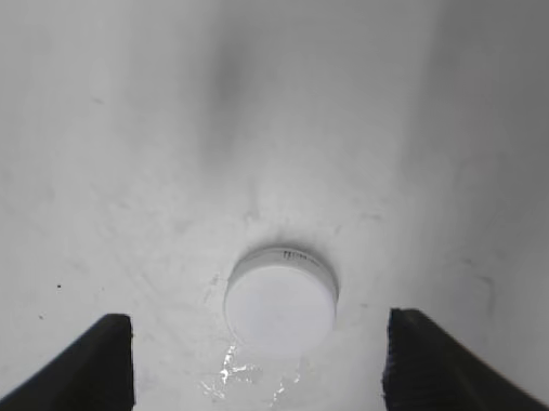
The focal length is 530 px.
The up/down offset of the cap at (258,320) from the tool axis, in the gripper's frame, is 1.1in down.
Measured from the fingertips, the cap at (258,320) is 2.4in away.
